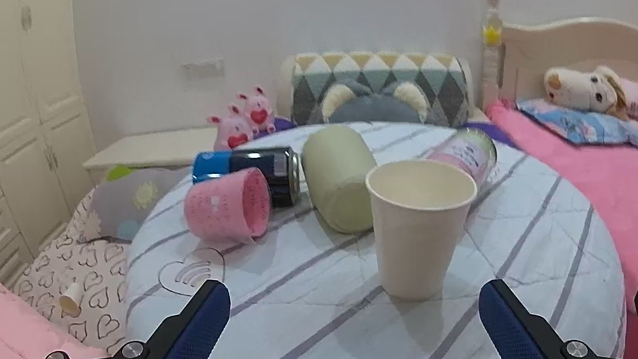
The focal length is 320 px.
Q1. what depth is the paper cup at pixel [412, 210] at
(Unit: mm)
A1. The camera is separated from the paper cup at pixel [412, 210] by 177 mm.

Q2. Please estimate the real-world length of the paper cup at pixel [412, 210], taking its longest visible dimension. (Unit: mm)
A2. The span of the paper cup at pixel [412, 210] along its longest direction is 100 mm.

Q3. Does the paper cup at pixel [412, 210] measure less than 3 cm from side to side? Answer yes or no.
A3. no

